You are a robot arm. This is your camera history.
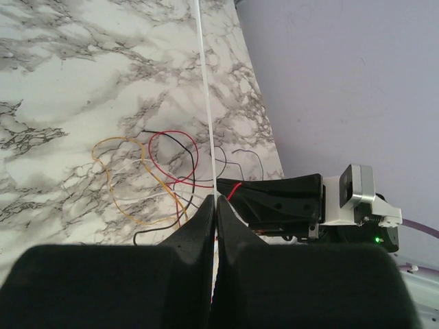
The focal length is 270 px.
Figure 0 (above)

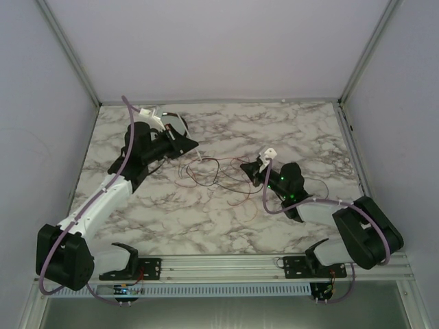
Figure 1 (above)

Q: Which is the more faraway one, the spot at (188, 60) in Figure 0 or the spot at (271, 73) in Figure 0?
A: The spot at (271, 73) in Figure 0.
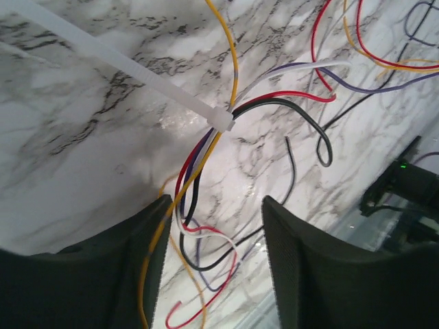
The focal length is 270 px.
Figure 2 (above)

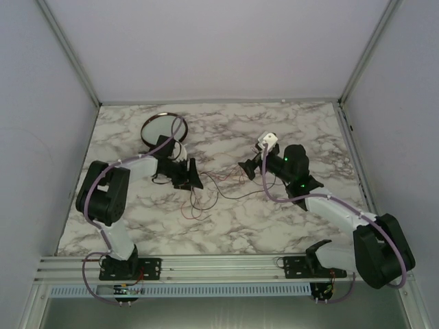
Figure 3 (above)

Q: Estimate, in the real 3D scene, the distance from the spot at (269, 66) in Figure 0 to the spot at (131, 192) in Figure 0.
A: 61.7 centimeters.
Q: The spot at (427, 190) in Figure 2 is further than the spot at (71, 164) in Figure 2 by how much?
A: 33.1 centimeters.
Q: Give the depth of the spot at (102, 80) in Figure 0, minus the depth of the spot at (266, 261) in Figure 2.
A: 9.7 centimeters.
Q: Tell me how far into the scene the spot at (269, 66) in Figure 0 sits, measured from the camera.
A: 81.7 centimeters.
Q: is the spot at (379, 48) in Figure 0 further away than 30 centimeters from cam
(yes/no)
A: Yes.
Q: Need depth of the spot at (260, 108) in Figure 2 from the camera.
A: 16.9 centimeters.
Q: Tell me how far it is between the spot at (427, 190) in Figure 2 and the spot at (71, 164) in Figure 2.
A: 52.4 centimeters.
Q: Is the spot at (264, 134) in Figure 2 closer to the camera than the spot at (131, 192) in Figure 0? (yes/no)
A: Yes.
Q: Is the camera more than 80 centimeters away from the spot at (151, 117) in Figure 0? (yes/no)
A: No.
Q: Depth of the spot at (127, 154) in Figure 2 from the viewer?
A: 12.2 centimeters.
